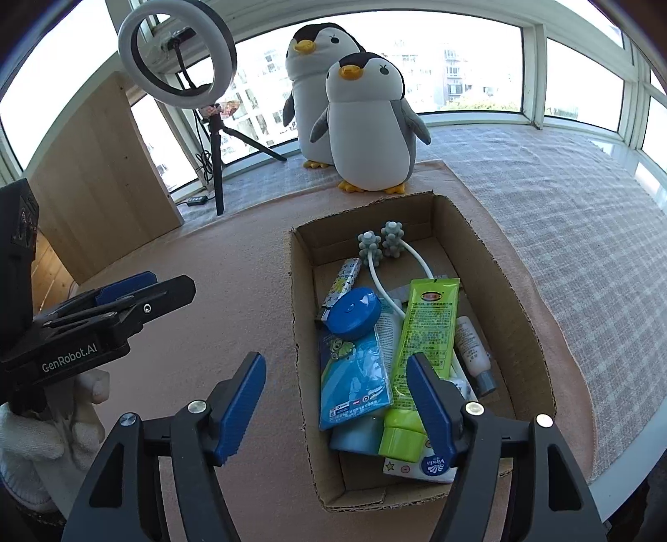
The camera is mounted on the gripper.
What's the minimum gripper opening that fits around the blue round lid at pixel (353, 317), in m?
Somewhere near 0.047 m.
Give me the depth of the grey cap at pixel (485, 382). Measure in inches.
That's 7.0 in.
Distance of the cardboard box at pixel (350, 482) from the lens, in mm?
Approximately 169 mm.
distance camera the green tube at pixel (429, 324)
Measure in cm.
It's roughly 18.8 cm from the lens.
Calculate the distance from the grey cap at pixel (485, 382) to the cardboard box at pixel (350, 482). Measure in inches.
Somewhere around 5.5 in.
